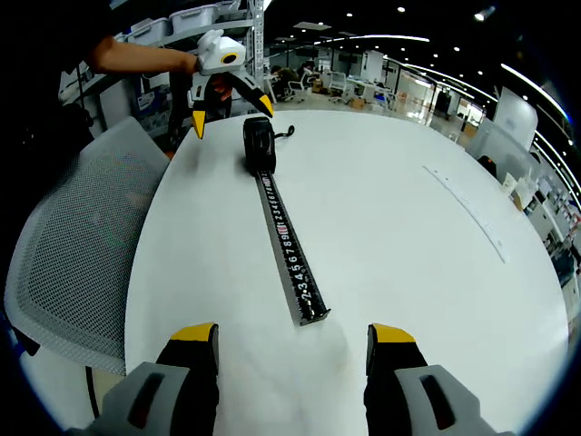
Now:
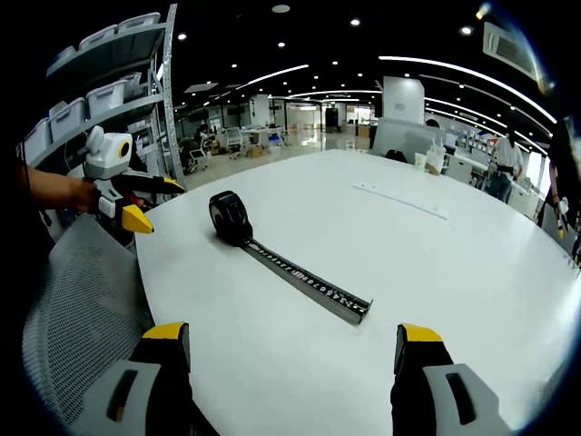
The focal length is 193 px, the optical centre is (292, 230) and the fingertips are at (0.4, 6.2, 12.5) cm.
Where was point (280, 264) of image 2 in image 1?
[275, 210]
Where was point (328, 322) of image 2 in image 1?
[277, 304]
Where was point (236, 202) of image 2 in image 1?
[264, 129]
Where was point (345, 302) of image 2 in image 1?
[303, 289]
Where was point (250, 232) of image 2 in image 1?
[272, 165]
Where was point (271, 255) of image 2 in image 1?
[275, 197]
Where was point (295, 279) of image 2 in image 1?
[276, 232]
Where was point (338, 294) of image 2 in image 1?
[303, 275]
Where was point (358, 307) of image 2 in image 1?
[312, 307]
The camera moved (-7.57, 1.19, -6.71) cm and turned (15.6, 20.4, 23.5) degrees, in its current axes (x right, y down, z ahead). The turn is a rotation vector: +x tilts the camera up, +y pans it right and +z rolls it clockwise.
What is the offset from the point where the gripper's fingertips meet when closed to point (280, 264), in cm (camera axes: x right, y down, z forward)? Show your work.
In image 1: (275, 210)
Lens distortion: small
Corrected for the turn = (275, 210) rotated by (-15.6, -20.4, -23.5) degrees = (205, 288)
Parallax in x = 205 − 280 = -75 px
Pixels from centre = 205 − 292 = -87 px
Depth = (focal length × move right − pixels from centre × move ahead) ÷ parallax = (193 × (-7.57) − (-87) × (-6.71)) ÷ (-75) = (-1461.01 − 583.77) ÷ (-75) = -2044.78 ÷ (-75) = 27.3 cm
Right of the camera = (x − centre x) × depth ÷ focal length = (280 − 292) × 27.3 ÷ 193 = -1.7 cm
Down from the camera = (y − centre y) × depth ÷ focal length = (264 − 230) × 27.3 ÷ 193 = 4.8 cm
Offset = (right, down, depth) − fingertips = (-1.7, 4.8, 27.3) − (0.4, 6.2, 12.5) = (-2.1, -1.4, 14.8) cm
Would the fingertips close on that exact spot? no
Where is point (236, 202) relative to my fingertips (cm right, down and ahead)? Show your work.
In image 1: (264, 129)
Lens distortion: large, but it has little effect on this depth
Corrected for the turn = (264, 129) rotated by (-15.6, -20.4, -23.5) degrees = (163, 212)
Parallax in x = 163 − 236 = -73 px
Pixels from centre = 163 − 292 = -129 px
Depth = (focal length × move right − pixels from centre × move ahead) ÷ parallax = (193 × (-7.57) − (-129) × (-6.71)) ÷ (-73) = (-1461.01 − 865.59) ÷ (-73) = -2326.6 ÷ (-73) = 31.9 cm
Right of the camera ≈ -9.7 cm
Down from the camera ≈ -4.9 cm
Offset = (right, down, depth) − fingertips = (-9.7, -4.9, 31.9) − (0.4, 6.2, 12.5) = (-10.1, -11.1, 19.4) cm
Would the fingertips close on that exact spot? no
